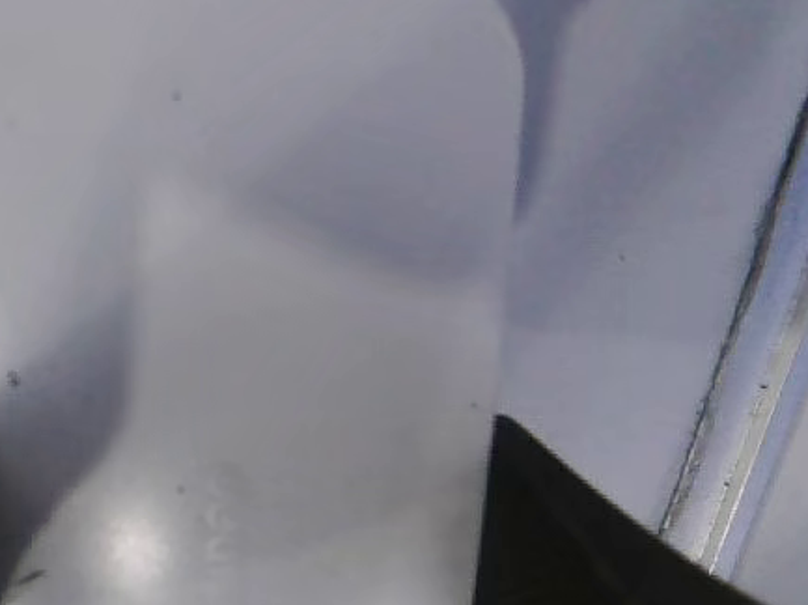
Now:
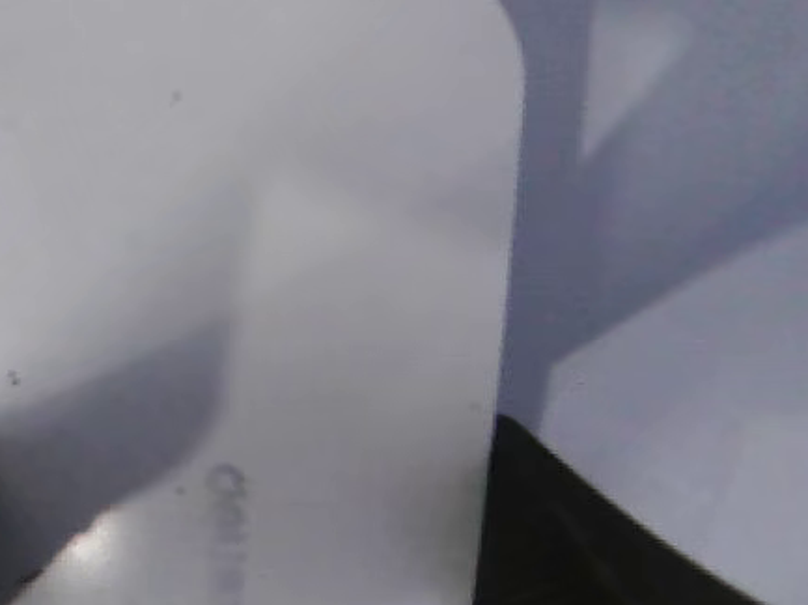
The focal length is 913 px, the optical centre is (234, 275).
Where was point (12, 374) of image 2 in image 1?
moved
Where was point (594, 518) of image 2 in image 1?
on the gripper
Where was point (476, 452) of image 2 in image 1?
on the gripper
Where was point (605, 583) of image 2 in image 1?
on the gripper
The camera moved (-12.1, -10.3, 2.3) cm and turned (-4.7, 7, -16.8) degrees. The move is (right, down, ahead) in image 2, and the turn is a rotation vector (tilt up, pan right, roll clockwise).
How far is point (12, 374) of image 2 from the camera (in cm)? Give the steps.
Match in image 1: it moved, so can't triangulate
Depth: about 10.5 cm
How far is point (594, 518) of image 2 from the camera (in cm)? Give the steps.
Match in image 1: it moves with the camera, so can't triangulate
Depth: about 8.8 cm
